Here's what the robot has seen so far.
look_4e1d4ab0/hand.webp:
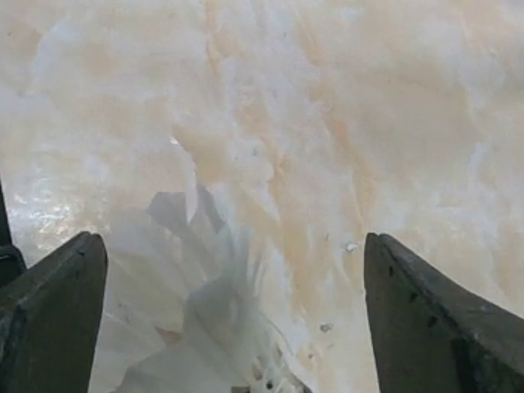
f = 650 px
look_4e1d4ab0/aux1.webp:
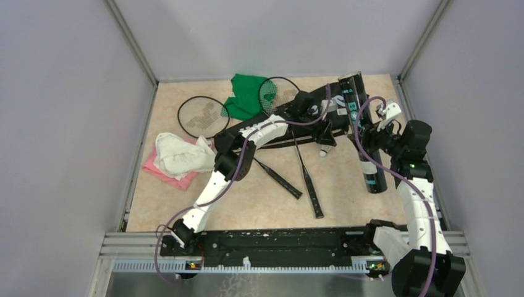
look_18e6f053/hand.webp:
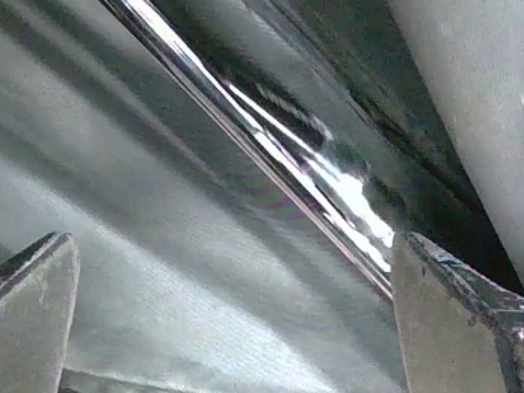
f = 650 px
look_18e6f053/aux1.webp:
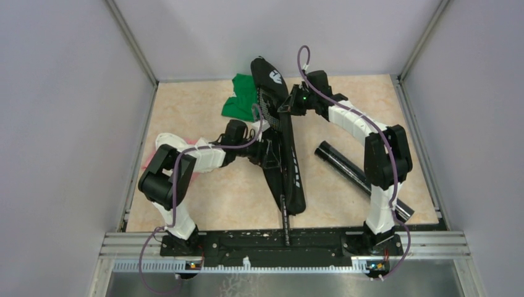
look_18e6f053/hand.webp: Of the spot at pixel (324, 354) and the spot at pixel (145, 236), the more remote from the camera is the spot at pixel (324, 354).
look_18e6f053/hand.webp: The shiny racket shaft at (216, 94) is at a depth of 0.203 m.
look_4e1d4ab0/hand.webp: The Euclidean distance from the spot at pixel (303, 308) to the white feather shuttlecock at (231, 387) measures 0.050 m.
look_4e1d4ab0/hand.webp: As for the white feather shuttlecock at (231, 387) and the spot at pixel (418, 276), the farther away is the white feather shuttlecock at (231, 387).
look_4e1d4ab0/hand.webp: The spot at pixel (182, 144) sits 0.207 m from the camera.
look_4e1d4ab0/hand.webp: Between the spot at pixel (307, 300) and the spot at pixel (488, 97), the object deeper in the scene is the spot at pixel (488, 97).
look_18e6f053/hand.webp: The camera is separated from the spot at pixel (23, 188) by 0.167 m.
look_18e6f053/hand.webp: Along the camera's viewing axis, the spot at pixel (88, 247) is 0.179 m out.
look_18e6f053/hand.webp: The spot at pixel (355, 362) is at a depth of 0.246 m.
